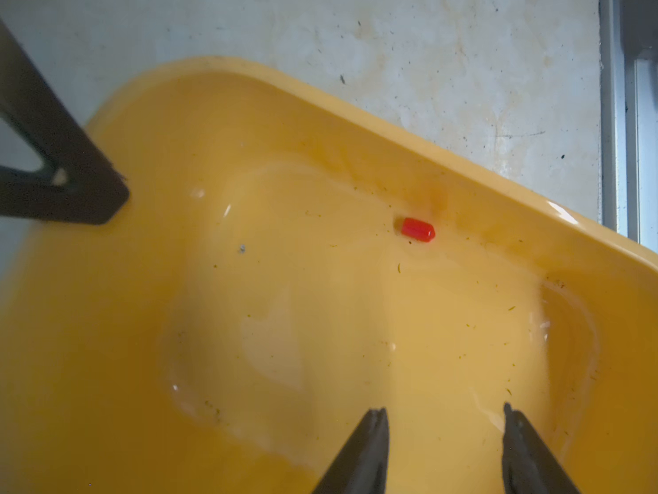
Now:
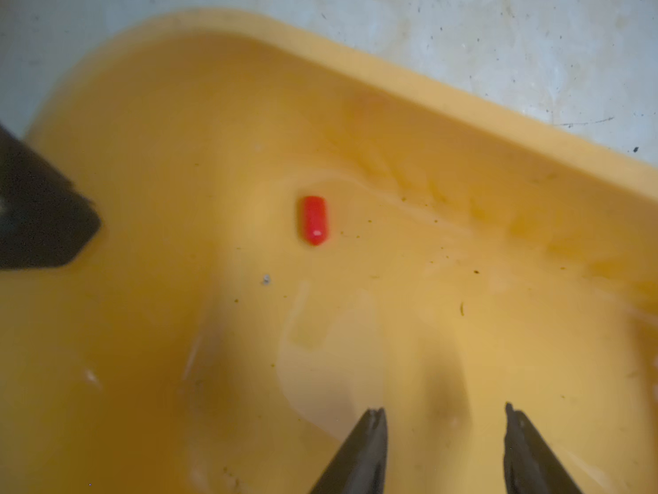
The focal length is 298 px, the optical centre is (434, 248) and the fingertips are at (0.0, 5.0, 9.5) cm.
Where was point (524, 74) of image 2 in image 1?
[473, 97]
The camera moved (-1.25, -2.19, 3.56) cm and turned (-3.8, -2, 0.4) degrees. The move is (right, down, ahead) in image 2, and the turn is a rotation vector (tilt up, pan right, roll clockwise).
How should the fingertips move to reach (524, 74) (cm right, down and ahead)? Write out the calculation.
Same point in image 1: (473, 97)
Lens distortion: small
With the camera's turn undone = (473, 97) rotated by (3.8, 2, -0.4) degrees = (484, 70)
Shift in x = 484 − 524 = -40 px
Pixels from centre = 484 − 434 = 50 px
Depth = (focal length × move right − pixels from centre × move ahead) / shift = (298 × (-1.25) − 50 × 3.56) / (-40) = (-372.5 − 178) / (-40) = -550.5 / (-40) = 13.8 cm
Right of the camera ≈ 4.2 cm
Down from the camera ≈ -7.6 cm
From the fingertips = (right, down, depth) − fingertips = (4.2, -7.6, 13.8) − (0.0, 5.0, 9.5) = (4.2, -12.6, 4.3) cm
Would the fingertips close on that exact spot? no
